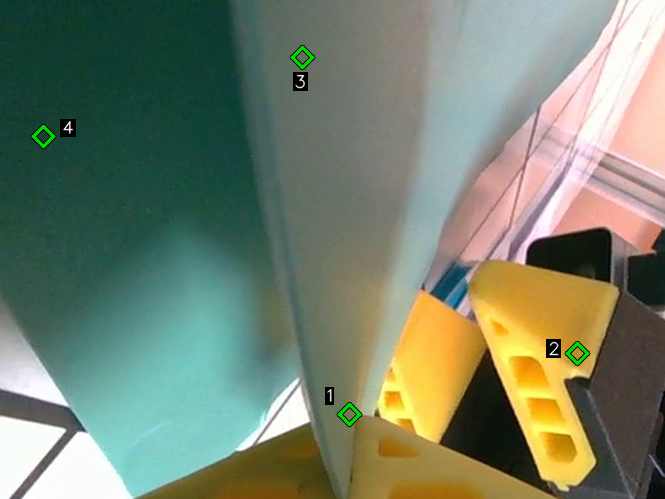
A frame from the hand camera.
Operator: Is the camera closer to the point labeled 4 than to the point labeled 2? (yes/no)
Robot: Yes.
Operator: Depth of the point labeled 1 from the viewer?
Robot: 83 millimetres.
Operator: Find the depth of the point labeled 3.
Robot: 96 millimetres.
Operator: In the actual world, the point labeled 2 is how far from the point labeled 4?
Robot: 138 millimetres.
